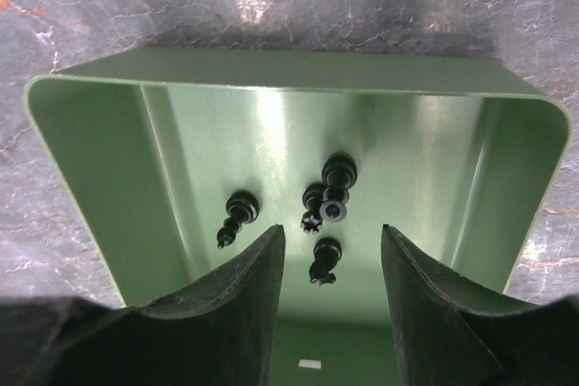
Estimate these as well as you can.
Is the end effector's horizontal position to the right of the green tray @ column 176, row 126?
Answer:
Yes.
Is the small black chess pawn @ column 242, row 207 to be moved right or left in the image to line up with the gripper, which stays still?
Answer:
Right.
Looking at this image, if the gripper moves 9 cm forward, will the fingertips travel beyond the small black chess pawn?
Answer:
Yes.
